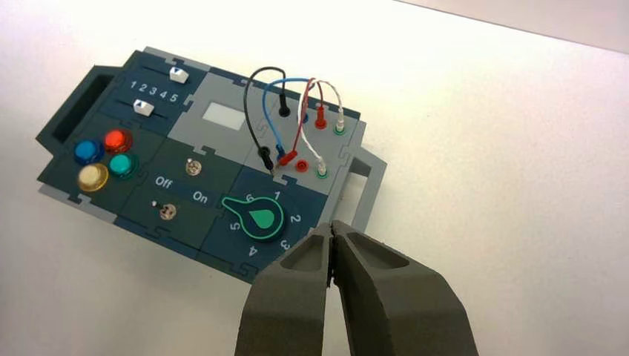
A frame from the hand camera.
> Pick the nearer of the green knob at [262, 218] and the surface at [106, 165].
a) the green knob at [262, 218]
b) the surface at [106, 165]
a) the green knob at [262, 218]
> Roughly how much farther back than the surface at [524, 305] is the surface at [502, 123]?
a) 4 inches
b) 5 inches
a) 4 inches
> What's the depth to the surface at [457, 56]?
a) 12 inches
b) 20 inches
b) 20 inches
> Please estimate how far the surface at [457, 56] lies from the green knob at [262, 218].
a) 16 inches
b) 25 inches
a) 16 inches
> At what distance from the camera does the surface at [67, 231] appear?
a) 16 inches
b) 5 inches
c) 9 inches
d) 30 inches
a) 16 inches
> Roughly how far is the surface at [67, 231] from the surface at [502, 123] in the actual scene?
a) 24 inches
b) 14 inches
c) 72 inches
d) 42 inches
a) 24 inches
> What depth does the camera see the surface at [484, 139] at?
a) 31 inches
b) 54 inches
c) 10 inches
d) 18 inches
d) 18 inches
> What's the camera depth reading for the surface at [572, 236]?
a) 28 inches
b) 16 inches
b) 16 inches
